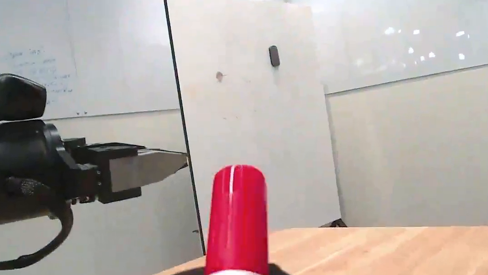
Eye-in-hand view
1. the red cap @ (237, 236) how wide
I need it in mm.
Looks like 18 mm.
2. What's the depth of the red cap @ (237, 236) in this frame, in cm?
The red cap @ (237, 236) sits about 12.9 cm away.
